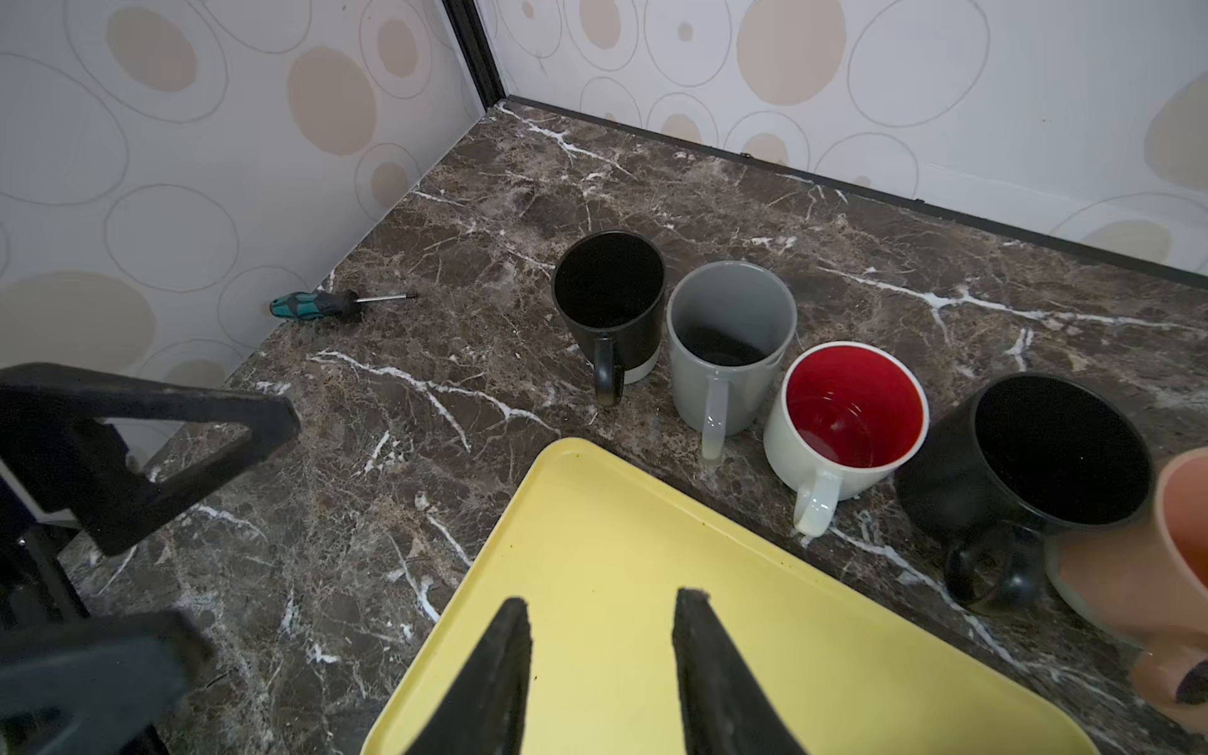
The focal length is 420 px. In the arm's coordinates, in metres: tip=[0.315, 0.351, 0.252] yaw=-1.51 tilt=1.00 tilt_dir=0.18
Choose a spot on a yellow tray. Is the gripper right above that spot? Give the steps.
Yellow tray: at (601, 541)
Going straight down, the gripper lands at: (658, 628)
Gap right in the image: about -0.041 m
Gap up in the image: about 0.056 m
Image right, in the arm's axes = (cos(yaw), sin(yaw)) = (cos(-1.51), sin(-1.51)) = (0.061, -0.998)
Image up, in the arm's axes = (-sin(yaw), cos(yaw)) = (0.998, 0.061)
Move = gap right * image right + gap up * image up = -0.041 * (0.061, -0.998) + 0.056 * (0.998, 0.061) = (0.053, 0.044) m
Goal = tip + move = (0.315, 0.351) + (0.053, 0.044) = (0.368, 0.395) m
Distance to move = sqrt(0.053^2 + 0.044^2) = 0.069 m
Lined up (within 0.02 m)? 0.069 >= 0.02, so no
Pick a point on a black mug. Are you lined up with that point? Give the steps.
Black mug: at (1034, 462)
Going straight down, the gripper lands at: (658, 628)
Gap right in the image: about 0.252 m
Gap up in the image: about 0.085 m
Image right, in the arm's axes = (cos(yaw), sin(yaw)) = (cos(-1.51), sin(-1.51)) = (0.061, -0.998)
Image up, in the arm's axes = (-sin(yaw), cos(yaw)) = (0.998, 0.061)
Move = gap right * image right + gap up * image up = 0.252 * (0.061, -0.998) + 0.085 * (0.998, 0.061) = (0.100, -0.246) m
Goal = tip + move = (0.315, 0.351) + (0.100, -0.246) = (0.415, 0.105) m
Distance to move = sqrt(0.100^2 + (-0.246)^2) = 0.266 m
Lined up (within 0.02 m)? 0.266 >= 0.02, so no
